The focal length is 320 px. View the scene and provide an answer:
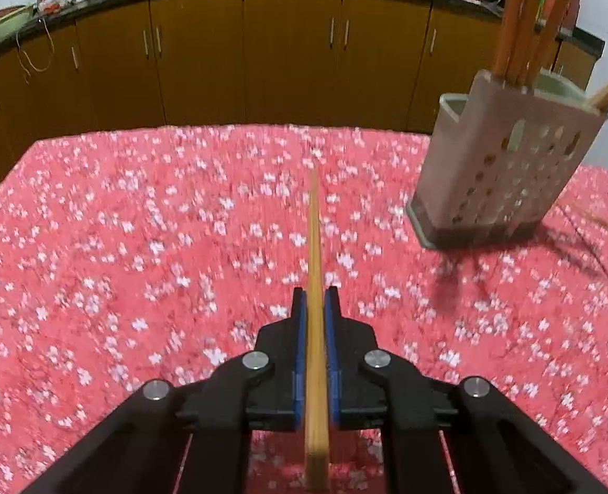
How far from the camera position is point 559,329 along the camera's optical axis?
19.1cm

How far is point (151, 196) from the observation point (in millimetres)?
265

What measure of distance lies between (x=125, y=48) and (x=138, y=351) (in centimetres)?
136.2

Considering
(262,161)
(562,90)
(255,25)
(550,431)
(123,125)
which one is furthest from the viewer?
(123,125)

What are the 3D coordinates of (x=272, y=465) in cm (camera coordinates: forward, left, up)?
(14.2, 1.8, -11.7)

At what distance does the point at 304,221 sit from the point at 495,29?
4.811 ft

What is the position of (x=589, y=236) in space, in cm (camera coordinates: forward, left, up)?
(26.1, -32.7, 0.3)

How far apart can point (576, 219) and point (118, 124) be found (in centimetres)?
166.1

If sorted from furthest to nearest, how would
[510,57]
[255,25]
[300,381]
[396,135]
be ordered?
[255,25], [396,135], [510,57], [300,381]

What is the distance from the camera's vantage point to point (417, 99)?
1.303 meters

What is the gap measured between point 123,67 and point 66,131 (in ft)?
1.692

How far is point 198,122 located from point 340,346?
1.459 m

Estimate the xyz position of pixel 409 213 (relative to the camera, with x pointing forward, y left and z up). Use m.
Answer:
(0.265, -0.090, 0.027)

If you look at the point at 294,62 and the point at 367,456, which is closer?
the point at 367,456

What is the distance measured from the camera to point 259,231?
0.248 metres

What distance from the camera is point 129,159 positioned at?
0.981 ft

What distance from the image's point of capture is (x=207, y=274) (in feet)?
0.717

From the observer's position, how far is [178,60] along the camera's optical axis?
1089mm

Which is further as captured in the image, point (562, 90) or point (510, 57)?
point (562, 90)

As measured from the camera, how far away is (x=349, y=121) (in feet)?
4.571

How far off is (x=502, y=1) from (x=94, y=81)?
7.499ft

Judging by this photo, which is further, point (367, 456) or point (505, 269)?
point (505, 269)

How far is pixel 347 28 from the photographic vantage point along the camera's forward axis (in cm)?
104.3
